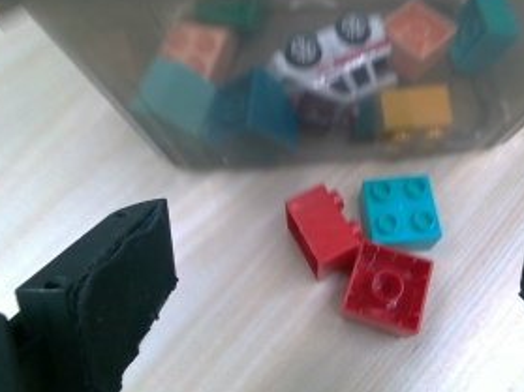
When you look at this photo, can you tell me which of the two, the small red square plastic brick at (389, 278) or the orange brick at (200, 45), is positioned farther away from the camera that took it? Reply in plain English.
Probably the small red square plastic brick.
